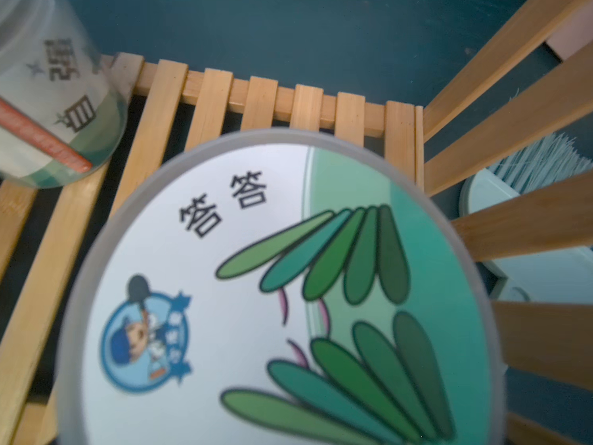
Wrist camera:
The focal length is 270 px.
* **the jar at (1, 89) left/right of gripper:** left
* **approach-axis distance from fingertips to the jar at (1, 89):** 4.2 centimeters
